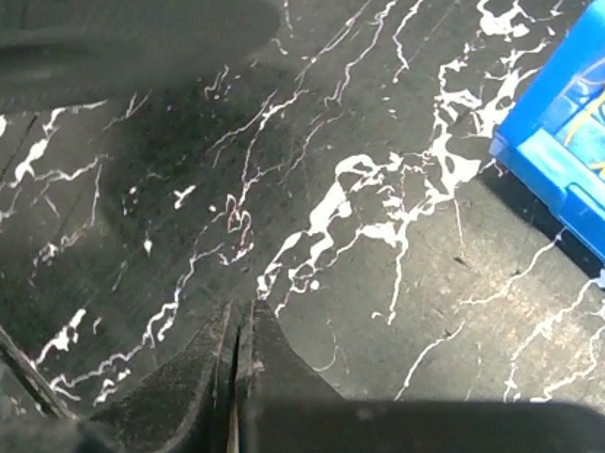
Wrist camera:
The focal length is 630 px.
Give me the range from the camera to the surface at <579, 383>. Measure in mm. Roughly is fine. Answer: 305 mm
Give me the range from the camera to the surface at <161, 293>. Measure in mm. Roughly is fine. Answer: 350 mm
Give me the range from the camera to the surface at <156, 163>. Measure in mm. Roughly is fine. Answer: 366 mm
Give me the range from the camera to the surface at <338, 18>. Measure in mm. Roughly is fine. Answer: 364 mm
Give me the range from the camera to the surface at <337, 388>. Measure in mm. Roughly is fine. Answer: 324 mm
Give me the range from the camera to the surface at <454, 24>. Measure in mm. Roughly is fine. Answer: 351 mm
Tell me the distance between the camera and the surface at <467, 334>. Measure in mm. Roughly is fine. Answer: 319 mm
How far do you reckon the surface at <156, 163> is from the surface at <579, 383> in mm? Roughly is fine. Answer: 251 mm
